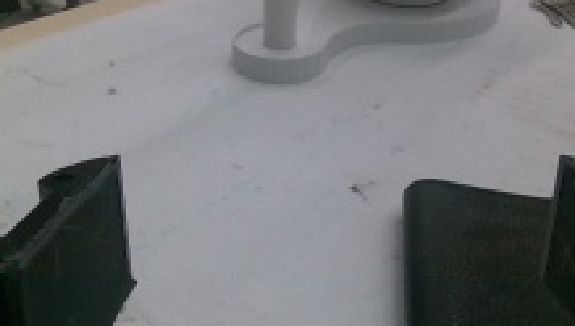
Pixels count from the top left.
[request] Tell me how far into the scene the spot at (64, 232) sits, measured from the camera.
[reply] It's about 81 mm away.
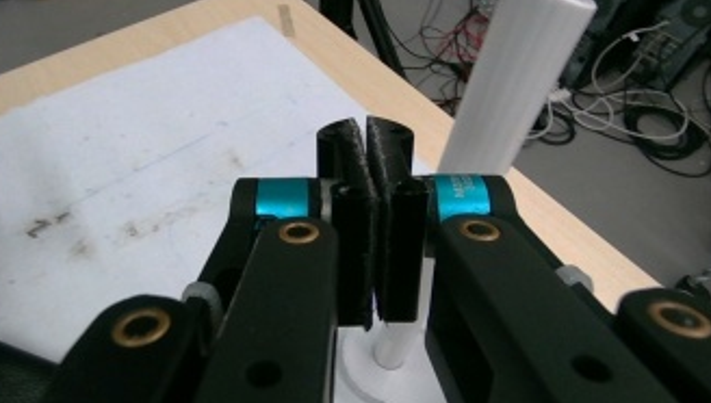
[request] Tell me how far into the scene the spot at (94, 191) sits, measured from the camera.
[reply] It's about 364 mm away.
